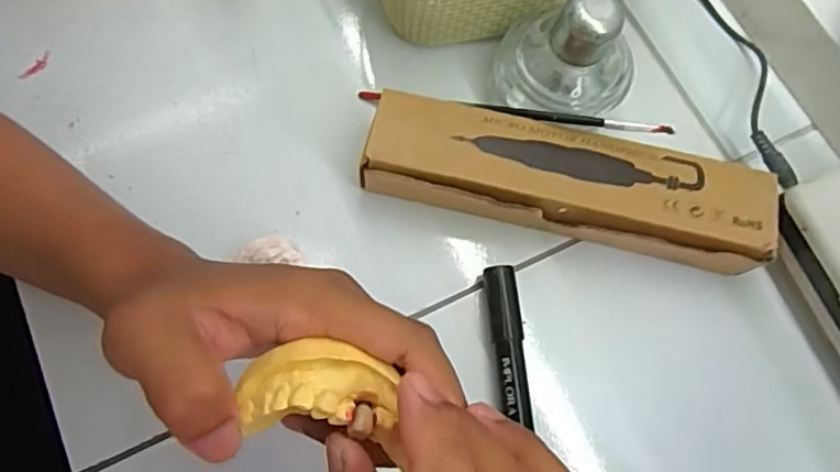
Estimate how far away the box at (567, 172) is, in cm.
34.5
